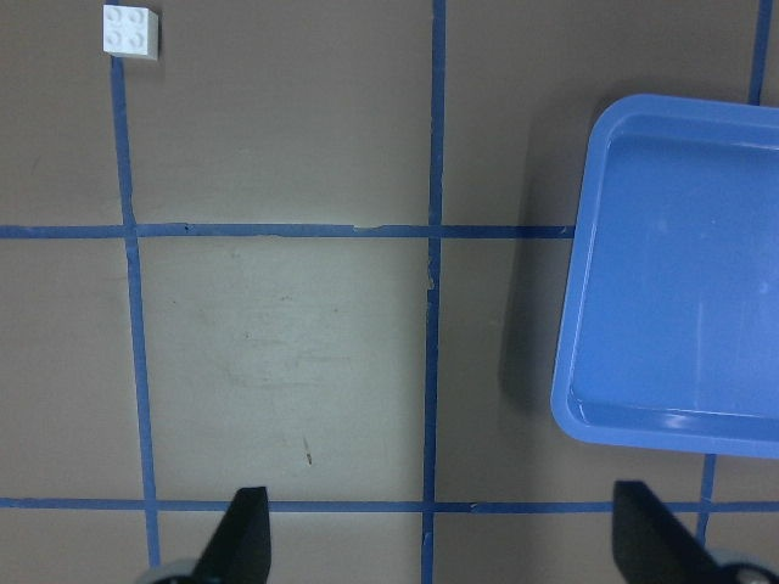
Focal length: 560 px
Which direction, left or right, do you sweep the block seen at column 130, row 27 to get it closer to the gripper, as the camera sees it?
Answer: right
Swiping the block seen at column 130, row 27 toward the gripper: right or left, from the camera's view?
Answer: right
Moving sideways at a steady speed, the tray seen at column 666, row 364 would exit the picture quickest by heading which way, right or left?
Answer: right
